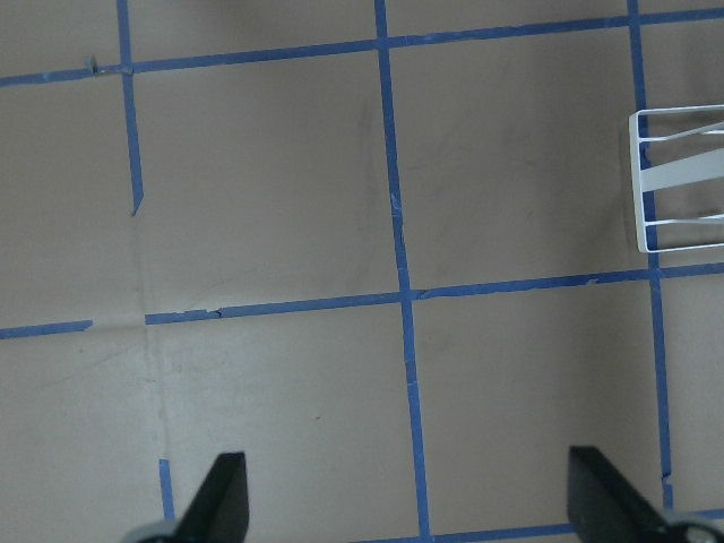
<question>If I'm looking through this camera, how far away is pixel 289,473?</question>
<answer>~0.509 m.</answer>
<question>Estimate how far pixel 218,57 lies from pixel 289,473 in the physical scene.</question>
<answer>~0.401 m.</answer>
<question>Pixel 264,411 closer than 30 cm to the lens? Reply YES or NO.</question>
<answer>NO.</answer>
